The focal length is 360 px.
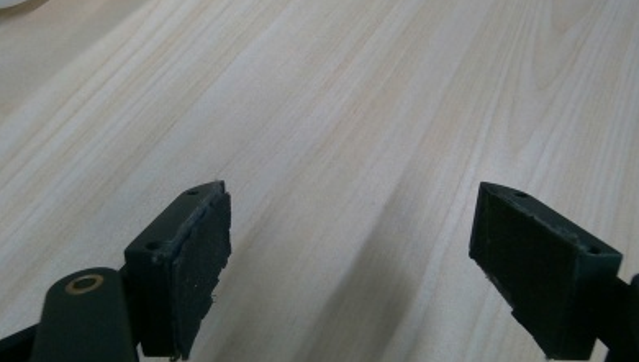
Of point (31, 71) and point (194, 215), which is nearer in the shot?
point (194, 215)

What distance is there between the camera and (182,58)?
145 mm

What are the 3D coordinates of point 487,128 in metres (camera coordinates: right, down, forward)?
(0.073, -0.023, 0.155)

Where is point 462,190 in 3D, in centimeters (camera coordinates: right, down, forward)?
(5.7, 0.4, 14.2)

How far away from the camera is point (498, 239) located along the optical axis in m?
0.09

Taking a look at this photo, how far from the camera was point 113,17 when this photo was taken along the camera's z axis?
0.484ft

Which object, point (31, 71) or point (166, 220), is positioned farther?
point (31, 71)

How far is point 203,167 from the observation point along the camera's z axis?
0.13m

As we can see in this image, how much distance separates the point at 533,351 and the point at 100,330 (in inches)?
5.28

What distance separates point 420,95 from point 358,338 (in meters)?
0.10

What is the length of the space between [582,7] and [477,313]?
18.2cm

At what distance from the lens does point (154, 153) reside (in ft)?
0.42

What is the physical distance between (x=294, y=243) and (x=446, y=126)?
8.2 cm

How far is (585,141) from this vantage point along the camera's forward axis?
0.526 ft

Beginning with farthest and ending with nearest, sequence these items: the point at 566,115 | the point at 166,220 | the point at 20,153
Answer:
the point at 566,115
the point at 20,153
the point at 166,220

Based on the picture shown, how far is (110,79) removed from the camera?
0.450 feet

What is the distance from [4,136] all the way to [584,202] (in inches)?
8.82

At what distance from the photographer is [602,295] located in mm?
65

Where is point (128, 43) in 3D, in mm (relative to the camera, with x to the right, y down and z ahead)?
(-78, -56, 144)

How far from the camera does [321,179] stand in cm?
13.5

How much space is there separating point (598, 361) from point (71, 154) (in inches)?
7.30

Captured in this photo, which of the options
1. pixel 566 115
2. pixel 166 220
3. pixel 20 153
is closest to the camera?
pixel 166 220

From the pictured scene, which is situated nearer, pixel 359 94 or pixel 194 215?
pixel 194 215
